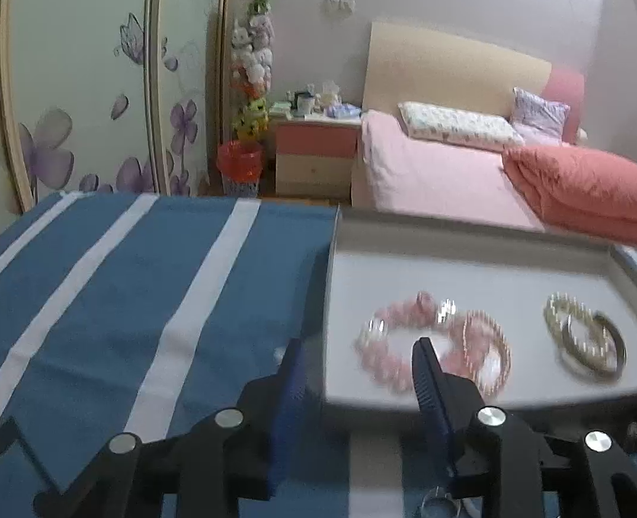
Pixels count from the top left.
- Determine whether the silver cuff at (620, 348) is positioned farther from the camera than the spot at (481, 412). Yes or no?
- Yes
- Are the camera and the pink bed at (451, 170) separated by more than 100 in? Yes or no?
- No
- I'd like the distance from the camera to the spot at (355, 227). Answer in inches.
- 13.0 in.
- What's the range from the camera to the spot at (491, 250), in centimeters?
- Looks like 32.7 cm.
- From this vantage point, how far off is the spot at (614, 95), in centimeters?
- Somewhere near 176.2 cm.
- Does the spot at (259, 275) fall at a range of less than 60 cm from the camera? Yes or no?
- Yes
